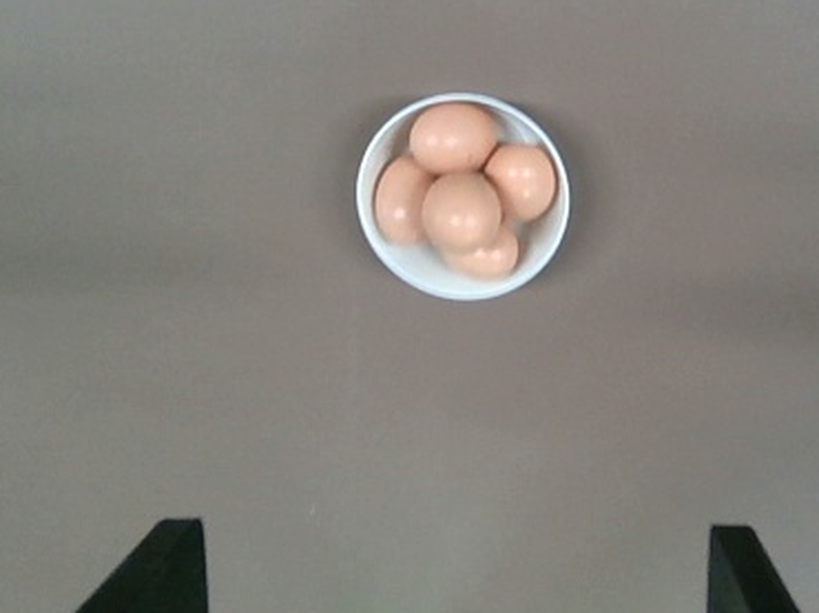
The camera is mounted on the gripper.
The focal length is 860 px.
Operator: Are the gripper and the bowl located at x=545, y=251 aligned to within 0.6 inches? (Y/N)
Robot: N
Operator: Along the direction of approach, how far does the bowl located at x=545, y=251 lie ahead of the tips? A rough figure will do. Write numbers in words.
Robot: thirteen inches
